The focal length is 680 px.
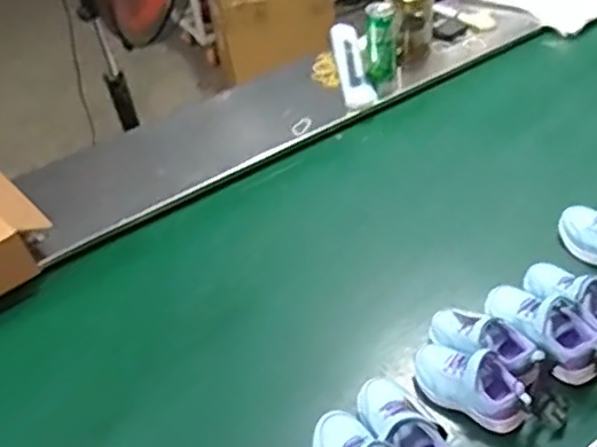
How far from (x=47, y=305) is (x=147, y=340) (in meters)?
0.17

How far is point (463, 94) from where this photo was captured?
140.5 cm

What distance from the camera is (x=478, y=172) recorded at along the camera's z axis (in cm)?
129.9

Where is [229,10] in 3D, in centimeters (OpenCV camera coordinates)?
(-20.2, -66.7, 239.5)

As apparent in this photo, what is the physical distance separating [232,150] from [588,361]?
0.73 m

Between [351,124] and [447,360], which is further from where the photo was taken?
[351,124]

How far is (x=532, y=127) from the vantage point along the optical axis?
52.70 inches

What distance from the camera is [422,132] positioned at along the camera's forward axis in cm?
135.8

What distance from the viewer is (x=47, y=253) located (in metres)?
1.18

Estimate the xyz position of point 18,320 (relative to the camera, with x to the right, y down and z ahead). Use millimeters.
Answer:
(-410, 151, 1074)

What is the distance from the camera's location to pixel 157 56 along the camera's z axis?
113.33 inches

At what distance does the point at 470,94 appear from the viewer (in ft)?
4.60

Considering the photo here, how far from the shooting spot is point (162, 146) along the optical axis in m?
1.32

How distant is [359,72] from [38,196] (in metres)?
0.65

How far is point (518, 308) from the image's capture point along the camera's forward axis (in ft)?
3.04

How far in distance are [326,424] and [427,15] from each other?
3.126 feet

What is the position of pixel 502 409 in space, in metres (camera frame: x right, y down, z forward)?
(0.256, 0.232, 0.804)

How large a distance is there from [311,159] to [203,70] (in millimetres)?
1632

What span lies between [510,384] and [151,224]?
2.217ft
